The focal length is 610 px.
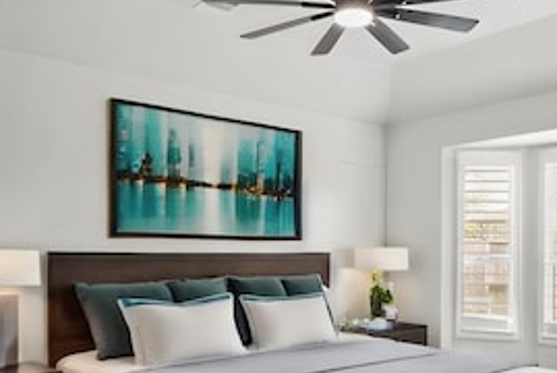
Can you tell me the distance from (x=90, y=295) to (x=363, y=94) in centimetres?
309

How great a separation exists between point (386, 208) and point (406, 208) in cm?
27

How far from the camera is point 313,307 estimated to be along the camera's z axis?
430cm

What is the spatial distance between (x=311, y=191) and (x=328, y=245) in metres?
0.54

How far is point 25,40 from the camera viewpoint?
4117mm

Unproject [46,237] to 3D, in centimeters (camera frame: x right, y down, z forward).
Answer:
(-152, 36, 415)

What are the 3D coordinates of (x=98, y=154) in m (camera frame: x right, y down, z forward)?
(-1.24, -0.19, 4.42)

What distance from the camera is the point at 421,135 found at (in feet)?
19.4

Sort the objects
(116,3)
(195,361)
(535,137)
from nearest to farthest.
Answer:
(195,361) < (116,3) < (535,137)

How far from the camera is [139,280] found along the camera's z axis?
443cm

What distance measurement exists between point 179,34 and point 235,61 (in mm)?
514

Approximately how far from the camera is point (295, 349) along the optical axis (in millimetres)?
3948

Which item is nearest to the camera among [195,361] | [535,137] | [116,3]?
[195,361]

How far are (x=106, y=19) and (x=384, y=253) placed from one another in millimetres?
2963

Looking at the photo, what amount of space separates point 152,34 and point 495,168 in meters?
3.30

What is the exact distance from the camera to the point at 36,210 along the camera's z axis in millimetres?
4127

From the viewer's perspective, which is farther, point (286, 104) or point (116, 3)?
point (286, 104)

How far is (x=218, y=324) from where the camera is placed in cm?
379

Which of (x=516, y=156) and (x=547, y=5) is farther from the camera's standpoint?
(x=516, y=156)

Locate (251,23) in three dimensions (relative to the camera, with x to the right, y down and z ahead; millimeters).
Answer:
(-175, -1146, 4643)

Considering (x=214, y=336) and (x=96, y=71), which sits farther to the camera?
(x=96, y=71)

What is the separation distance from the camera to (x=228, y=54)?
4772 millimetres

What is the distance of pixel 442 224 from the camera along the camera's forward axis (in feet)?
18.6
